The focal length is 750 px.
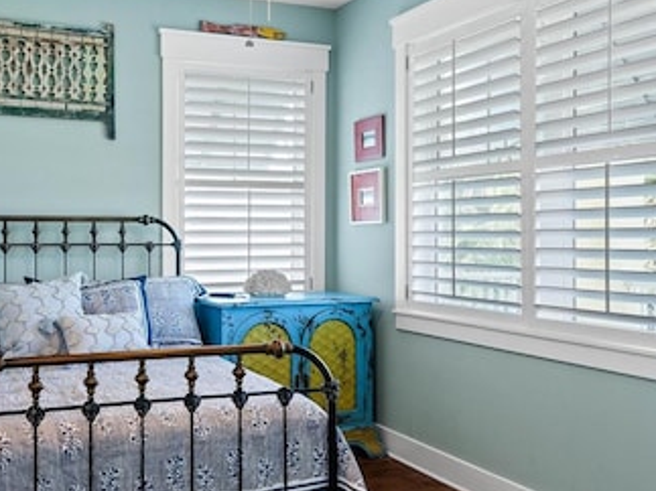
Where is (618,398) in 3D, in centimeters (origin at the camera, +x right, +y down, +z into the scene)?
(109, 59, 309)

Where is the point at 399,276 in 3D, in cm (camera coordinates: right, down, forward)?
(38, 17, 426)

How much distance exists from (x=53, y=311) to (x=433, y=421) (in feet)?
6.66

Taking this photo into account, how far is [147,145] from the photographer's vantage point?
4.24 metres

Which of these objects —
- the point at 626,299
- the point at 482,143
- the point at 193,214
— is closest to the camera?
the point at 626,299

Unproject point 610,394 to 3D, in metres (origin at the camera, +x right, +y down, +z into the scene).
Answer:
(1.07, 0.58, 3.12)

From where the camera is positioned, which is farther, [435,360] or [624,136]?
[435,360]

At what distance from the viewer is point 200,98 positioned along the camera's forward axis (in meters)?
4.42

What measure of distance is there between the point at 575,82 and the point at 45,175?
266 centimetres

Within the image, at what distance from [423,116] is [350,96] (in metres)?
0.74

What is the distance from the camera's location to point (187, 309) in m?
3.82

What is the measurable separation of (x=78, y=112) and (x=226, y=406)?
2295 millimetres

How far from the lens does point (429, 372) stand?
406 centimetres

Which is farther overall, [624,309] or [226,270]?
[226,270]

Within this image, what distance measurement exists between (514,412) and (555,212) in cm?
93

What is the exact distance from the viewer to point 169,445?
7.49 ft

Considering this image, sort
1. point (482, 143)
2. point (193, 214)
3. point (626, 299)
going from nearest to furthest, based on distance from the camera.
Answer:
point (626, 299) → point (482, 143) → point (193, 214)

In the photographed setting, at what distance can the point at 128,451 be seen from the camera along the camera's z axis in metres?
2.22

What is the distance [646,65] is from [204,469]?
2145mm

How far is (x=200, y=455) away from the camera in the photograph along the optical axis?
2329 millimetres

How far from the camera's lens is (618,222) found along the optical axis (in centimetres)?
306

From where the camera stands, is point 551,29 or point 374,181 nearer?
point 551,29

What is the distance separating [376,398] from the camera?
175 inches
